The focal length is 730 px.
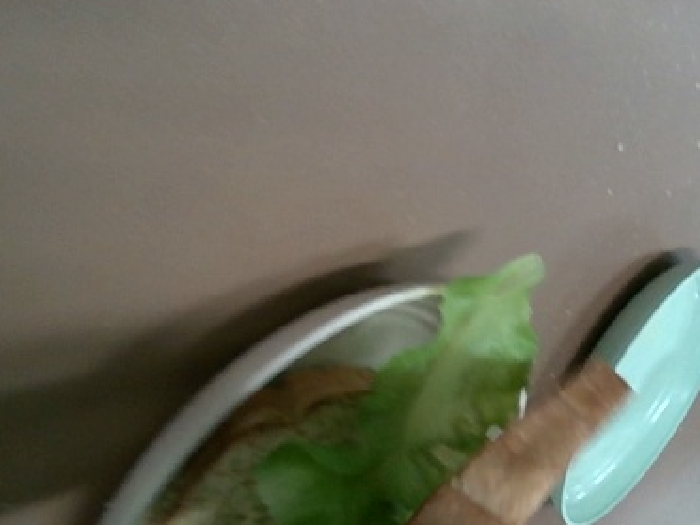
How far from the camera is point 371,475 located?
0.708 ft

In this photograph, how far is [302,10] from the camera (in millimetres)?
189

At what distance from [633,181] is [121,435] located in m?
0.269

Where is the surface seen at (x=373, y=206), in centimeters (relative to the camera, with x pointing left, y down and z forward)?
(-0.8, -1.8, 23.5)

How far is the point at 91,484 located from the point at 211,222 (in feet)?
0.265

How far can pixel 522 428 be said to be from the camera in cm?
17.3

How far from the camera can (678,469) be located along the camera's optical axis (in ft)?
2.414

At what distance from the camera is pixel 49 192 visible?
6.56 inches

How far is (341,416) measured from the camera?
0.222m

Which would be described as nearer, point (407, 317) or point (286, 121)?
point (286, 121)

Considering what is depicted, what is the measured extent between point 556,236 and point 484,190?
0.068 m

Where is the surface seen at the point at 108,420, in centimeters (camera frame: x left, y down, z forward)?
(6.4, 4.3, 20.3)

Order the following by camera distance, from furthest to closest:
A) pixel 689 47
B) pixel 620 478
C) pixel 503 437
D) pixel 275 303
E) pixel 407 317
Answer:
pixel 620 478 > pixel 689 47 > pixel 407 317 > pixel 275 303 > pixel 503 437

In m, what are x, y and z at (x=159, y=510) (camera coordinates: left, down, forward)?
(0.049, 0.065, 0.193)

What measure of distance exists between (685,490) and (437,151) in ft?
2.508

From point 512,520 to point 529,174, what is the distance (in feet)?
0.537

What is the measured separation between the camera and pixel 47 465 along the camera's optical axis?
0.643ft

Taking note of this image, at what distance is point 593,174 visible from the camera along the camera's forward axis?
0.324m

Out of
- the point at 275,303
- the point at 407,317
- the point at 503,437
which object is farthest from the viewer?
the point at 407,317

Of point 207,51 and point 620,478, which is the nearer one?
point 207,51

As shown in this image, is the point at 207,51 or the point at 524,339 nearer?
the point at 207,51

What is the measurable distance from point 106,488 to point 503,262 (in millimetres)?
174

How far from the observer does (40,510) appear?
0.200 m
